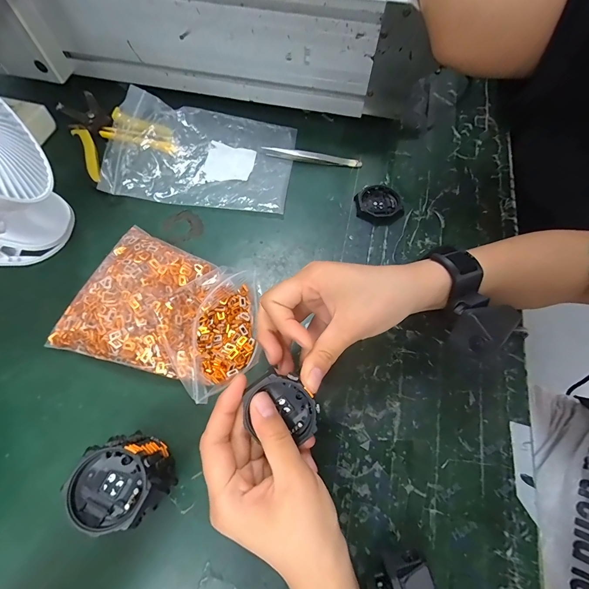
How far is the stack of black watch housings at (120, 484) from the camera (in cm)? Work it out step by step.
Edges: (65, 484), (176, 484)
Actual span across the view ~ 8.1 cm
Span in the image = 176 - 65 = 111 px
Focal length ~ 310 px
Depth = focal length * actual span / span in the image = 310 * 8.1 / 111 = 22.6 cm
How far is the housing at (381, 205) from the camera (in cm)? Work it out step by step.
Edges: (355, 205), (403, 205)
Actual span across the view ~ 5.7 cm
Span in the image = 403 - 355 = 48 px
Depth = focal length * actual span / span in the image = 310 * 5.7 / 48 = 36.8 cm
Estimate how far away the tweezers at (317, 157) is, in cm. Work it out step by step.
Edges: (262, 150), (362, 165)
Actual span across the view ~ 12.8 cm
Span in the image = sqrt((362 - 262)**2 + (165 - 150)**2) = 101 px
Depth = focal length * actual span / span in the image = 310 * 12.8 / 101 = 39.3 cm
